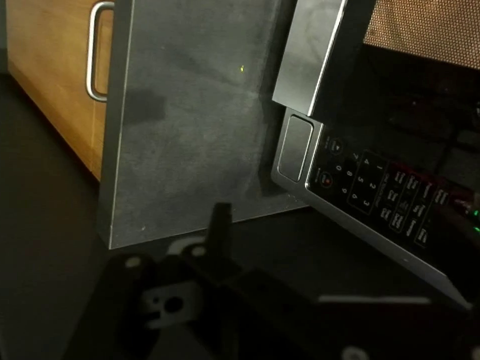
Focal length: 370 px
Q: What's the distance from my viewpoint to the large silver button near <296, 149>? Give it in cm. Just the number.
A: 39.2
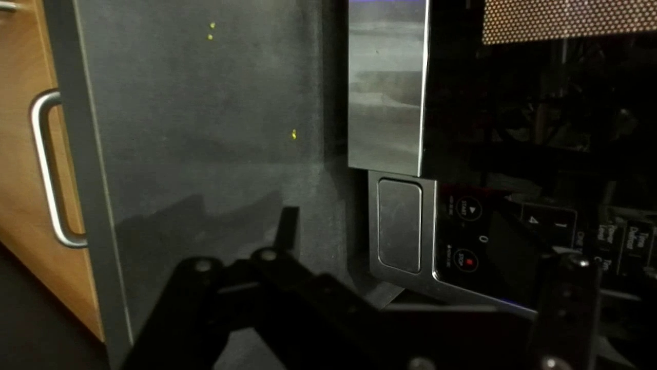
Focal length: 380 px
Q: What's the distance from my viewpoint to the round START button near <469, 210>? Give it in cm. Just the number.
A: 23.7
